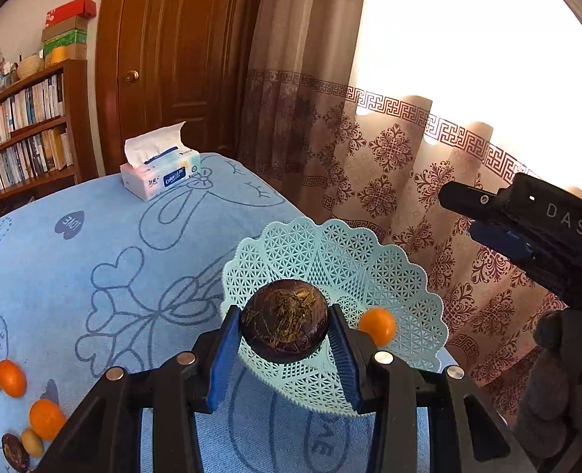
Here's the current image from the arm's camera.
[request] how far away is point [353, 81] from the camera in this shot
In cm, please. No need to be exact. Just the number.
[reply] 63
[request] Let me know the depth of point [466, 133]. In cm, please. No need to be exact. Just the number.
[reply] 41
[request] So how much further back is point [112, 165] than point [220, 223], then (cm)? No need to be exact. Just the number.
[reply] 72
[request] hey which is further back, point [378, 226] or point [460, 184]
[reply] point [378, 226]
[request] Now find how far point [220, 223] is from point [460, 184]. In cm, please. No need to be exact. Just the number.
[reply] 29
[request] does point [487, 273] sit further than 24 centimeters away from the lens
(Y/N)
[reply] Y
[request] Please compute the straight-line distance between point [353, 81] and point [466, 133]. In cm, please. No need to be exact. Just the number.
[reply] 38
